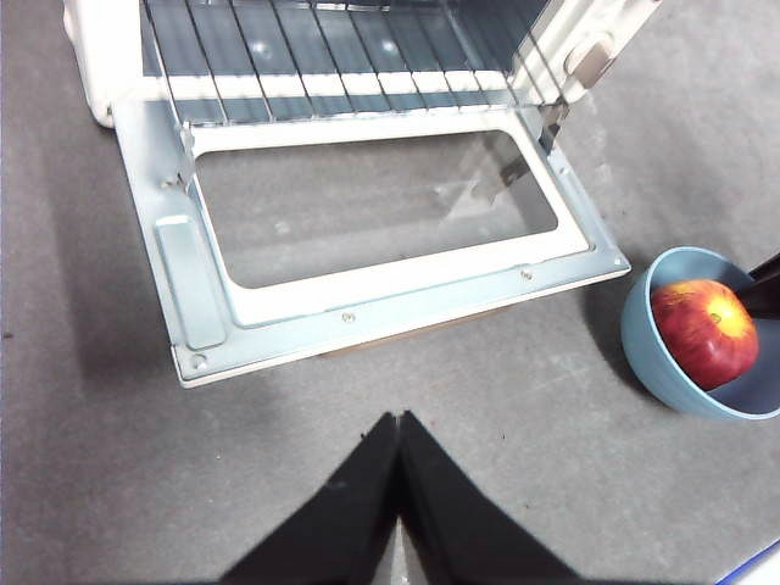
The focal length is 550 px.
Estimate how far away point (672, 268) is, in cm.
39.7
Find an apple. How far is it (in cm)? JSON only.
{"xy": [705, 326], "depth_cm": 34.8}
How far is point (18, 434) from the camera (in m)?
0.255
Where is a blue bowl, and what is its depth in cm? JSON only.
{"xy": [748, 396], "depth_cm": 37.0}
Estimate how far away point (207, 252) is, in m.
0.282
